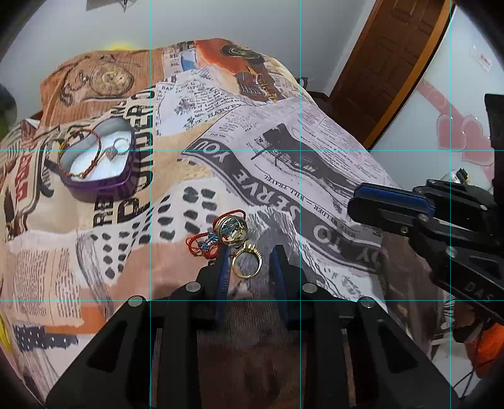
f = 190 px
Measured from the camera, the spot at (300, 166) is 0.200 m away.
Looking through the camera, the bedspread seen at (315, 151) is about 0.241 m away.
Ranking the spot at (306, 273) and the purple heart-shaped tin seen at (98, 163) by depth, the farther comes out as the purple heart-shaped tin seen at (98, 163).
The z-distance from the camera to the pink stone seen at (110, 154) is 0.157 m.
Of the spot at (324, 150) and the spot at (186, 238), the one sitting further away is the spot at (324, 150).
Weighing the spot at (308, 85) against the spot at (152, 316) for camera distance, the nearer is the spot at (152, 316).
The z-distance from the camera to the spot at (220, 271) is 0.093 m.
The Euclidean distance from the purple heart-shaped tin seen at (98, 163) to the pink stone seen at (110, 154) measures 0.017 m.
